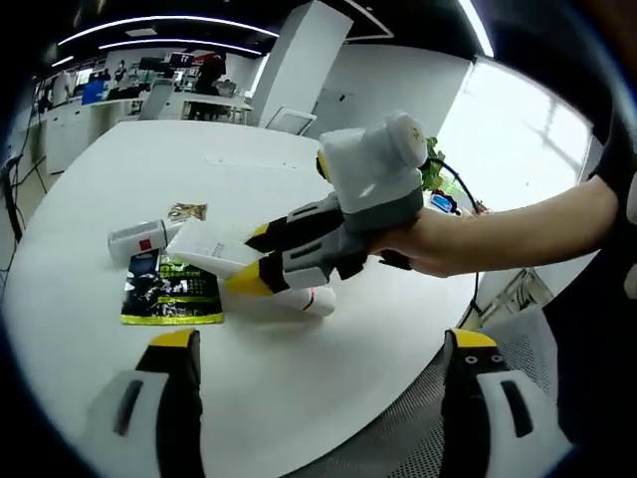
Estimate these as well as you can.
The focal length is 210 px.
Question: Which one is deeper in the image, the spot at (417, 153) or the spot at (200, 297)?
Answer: The spot at (200, 297)

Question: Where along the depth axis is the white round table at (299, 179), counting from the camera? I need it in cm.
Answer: 56.6 centimetres

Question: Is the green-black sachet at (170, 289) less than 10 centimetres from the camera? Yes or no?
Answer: No

